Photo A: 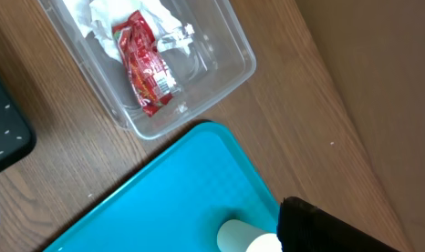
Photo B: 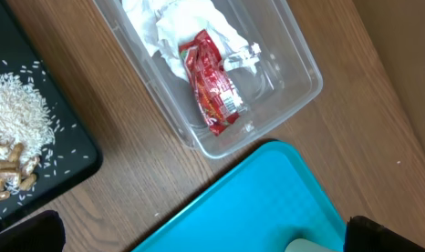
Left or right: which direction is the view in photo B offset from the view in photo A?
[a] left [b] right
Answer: [a]
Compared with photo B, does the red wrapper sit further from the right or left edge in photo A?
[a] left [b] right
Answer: [b]
